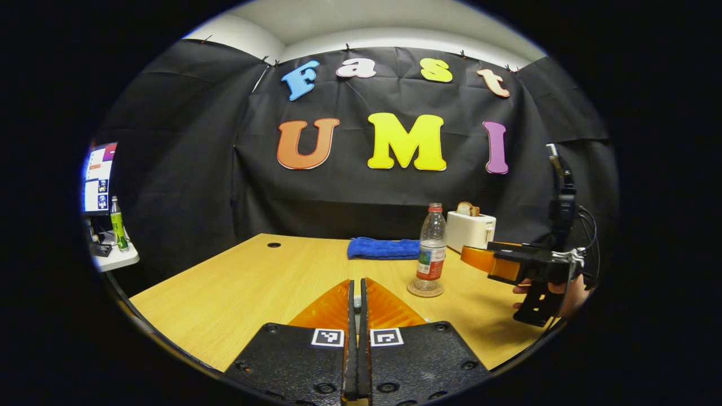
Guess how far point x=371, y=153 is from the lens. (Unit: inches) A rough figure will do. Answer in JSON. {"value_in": 29}
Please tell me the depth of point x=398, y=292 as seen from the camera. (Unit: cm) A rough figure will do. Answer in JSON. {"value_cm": 34}
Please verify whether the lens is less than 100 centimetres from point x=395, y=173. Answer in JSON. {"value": true}
